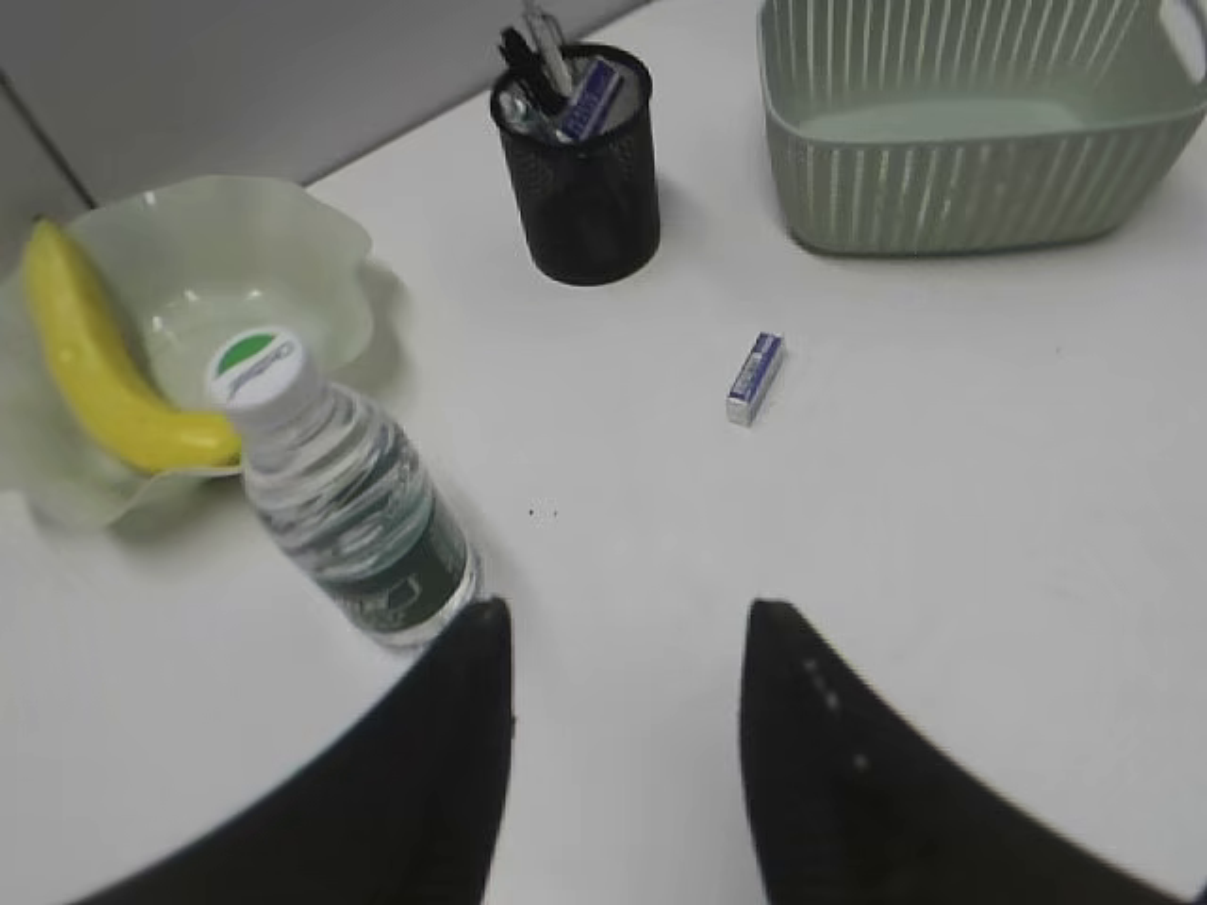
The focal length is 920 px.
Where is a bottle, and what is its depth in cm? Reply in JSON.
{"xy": [336, 485], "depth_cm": 30.3}
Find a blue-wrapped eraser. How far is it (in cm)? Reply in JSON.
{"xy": [764, 359], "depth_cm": 44.6}
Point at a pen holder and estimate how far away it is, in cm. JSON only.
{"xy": [589, 193], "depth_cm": 46.2}
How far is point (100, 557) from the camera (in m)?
0.448
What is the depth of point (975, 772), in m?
0.347
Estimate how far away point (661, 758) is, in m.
0.363
